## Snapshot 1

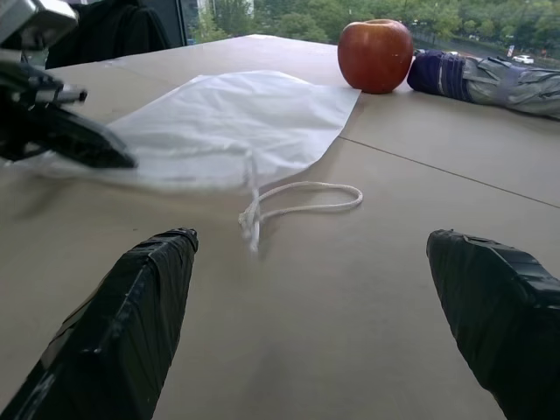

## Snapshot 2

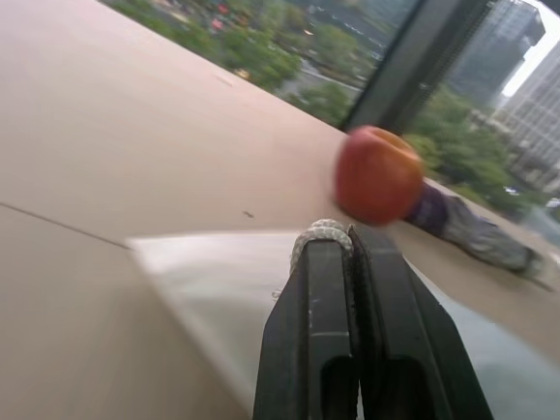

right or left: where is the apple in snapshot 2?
right
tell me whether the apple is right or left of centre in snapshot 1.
right
